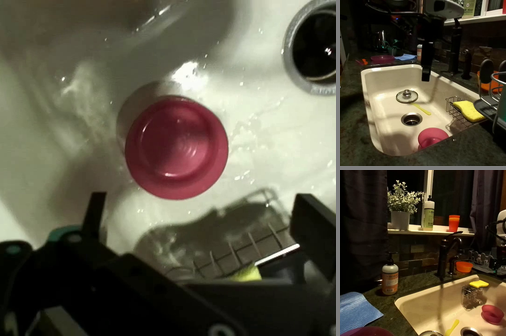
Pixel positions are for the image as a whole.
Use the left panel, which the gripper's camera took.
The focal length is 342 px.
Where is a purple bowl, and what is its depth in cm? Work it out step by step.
Pixel: (176, 146)
Edges: (150, 193), (202, 105)
Span in pixels = sqrt((202 - 150)^2 + (193 - 105)^2) = 102 px
Real span: about 12.2 cm
Distance from the camera = focal length * real span / span in pixels = 342 * 12.2 / 102 = 40.9 cm
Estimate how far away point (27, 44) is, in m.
0.386
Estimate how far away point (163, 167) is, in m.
0.426
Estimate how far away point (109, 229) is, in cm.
45.1
